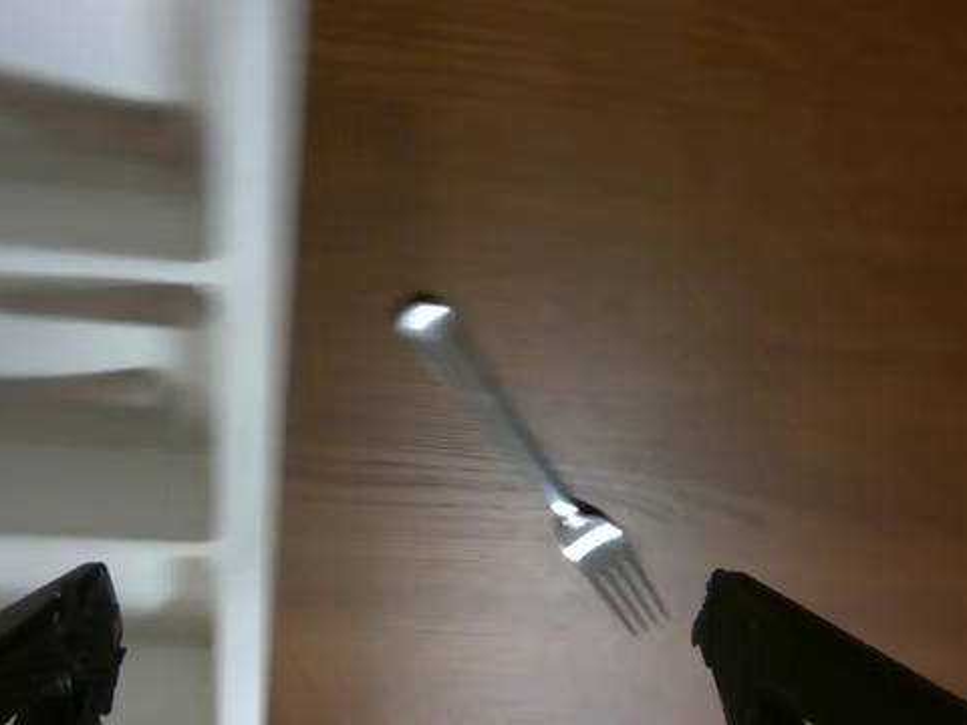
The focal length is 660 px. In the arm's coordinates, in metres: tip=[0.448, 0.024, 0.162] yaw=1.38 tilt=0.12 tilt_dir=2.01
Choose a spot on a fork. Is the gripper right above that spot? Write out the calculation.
Fork: at (597, 546)
Spot straight below the gripper: (370, 297)
Offset right in the picture ≈ 0.104 m
Offset up in the picture ≈ -0.123 m
Picture right, in the arm's axes = (cos(yaw), sin(yaw)) = (cos(1.38), sin(1.38)) = (0.190, 0.982)
Picture up, in the arm's axes = (-sin(yaw), cos(yaw)) = (-0.982, 0.190)
Move = offset right * picture right + offset up * picture up = 0.104 * (0.190, 0.982) + (-0.123) * (-0.982, 0.190) = (0.141, 0.079) m
Target = tip + move = (0.448, 0.024) + (0.141, 0.079) = (0.589, 0.103) m
Distance to move = sqrt(0.141^2 + 0.079^2) = 0.162 m
Lined up (within 0.02 m)? 0.162 >= 0.02, so no
